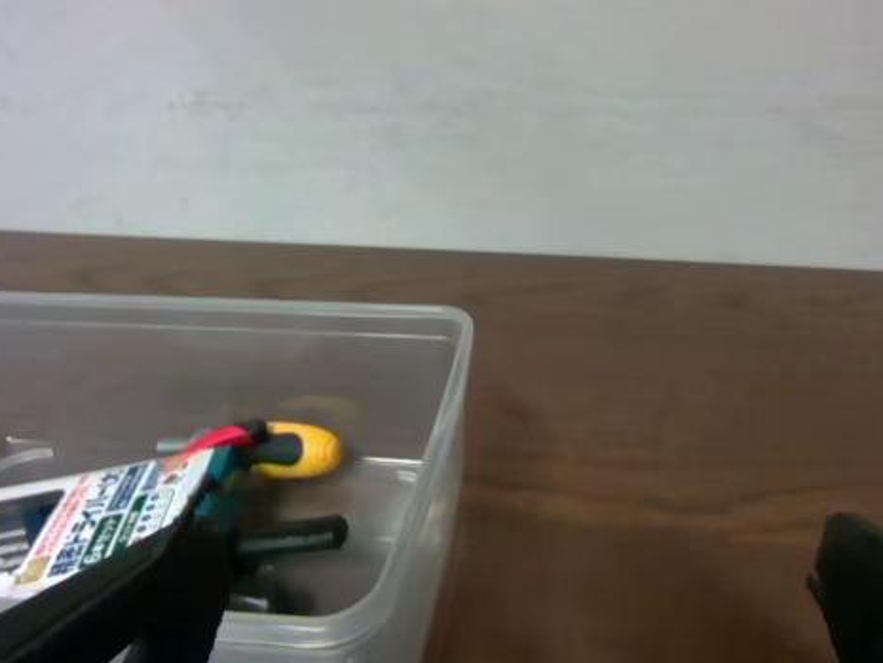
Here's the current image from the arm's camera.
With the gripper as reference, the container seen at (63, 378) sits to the left.
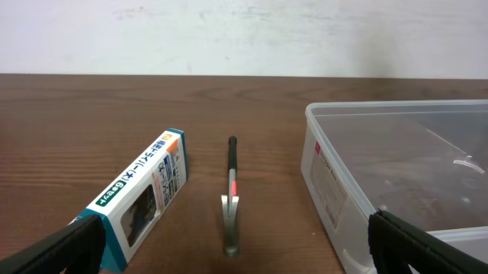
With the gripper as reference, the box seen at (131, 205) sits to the left.
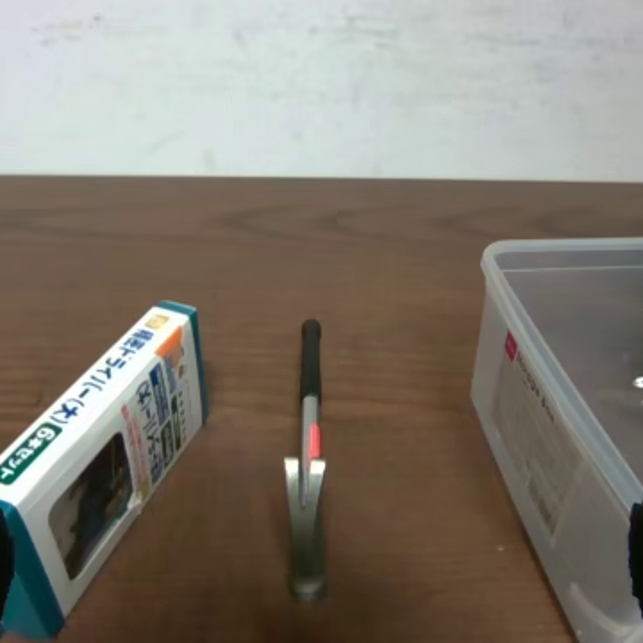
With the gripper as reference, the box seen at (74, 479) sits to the left.
